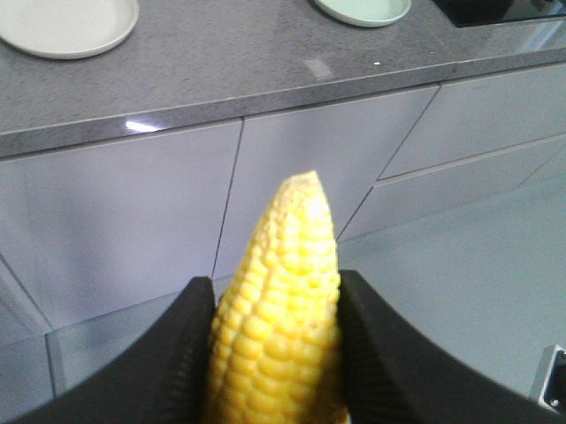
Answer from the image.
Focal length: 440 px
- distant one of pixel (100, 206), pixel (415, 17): pixel (415, 17)
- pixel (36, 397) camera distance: 40.8 inches
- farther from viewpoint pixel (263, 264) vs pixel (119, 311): pixel (119, 311)
